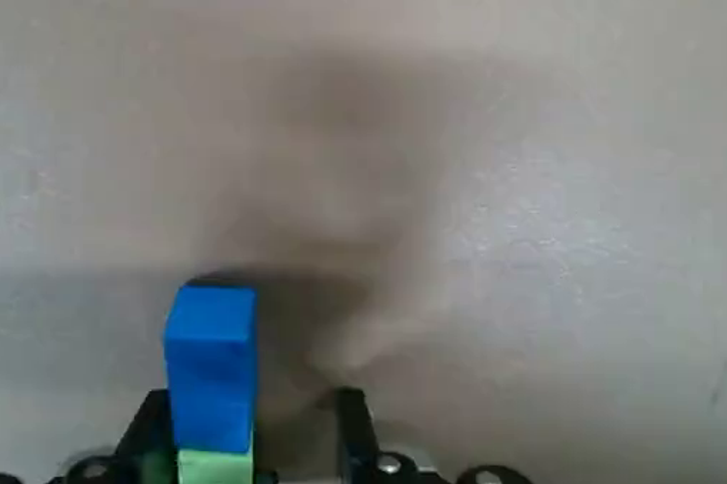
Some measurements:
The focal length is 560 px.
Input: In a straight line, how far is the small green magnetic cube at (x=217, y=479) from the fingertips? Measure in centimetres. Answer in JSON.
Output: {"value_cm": 3.0}
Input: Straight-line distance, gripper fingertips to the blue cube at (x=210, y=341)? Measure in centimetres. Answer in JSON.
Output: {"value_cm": 5.2}
